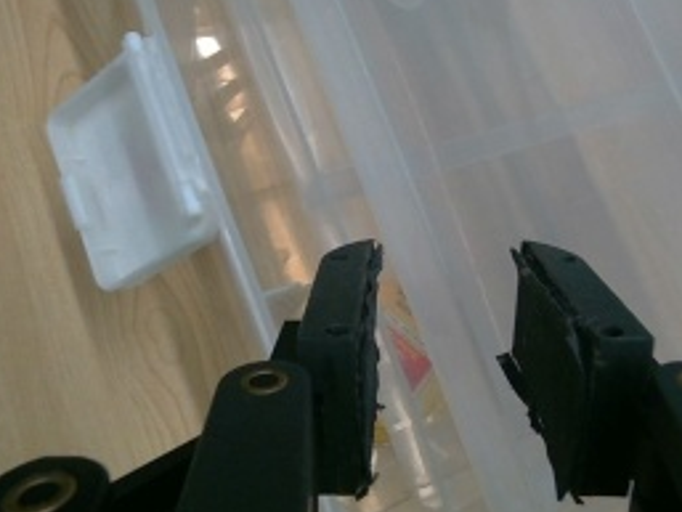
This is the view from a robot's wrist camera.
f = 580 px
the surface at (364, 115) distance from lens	17 centimetres
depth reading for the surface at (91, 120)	21 centimetres
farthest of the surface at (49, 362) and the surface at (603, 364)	The surface at (49, 362)
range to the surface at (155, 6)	19 centimetres
